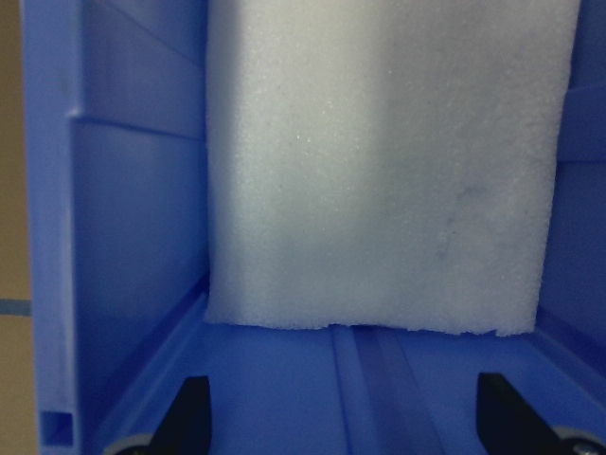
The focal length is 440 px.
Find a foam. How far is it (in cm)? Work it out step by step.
Pixel: (383, 130)
Opposite edges: (209, 164), (554, 167)
Apparent size = √((554 − 209)² + (167 − 164)²) = 345 px
Actual size ≈ 16.4 cm
Distance from the camera = focal length × actual size ÷ apparent size = 440 × 16.4 ÷ 345 = 20.9 cm
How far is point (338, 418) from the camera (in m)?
0.15
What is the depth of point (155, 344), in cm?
16.7
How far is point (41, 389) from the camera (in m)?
0.11
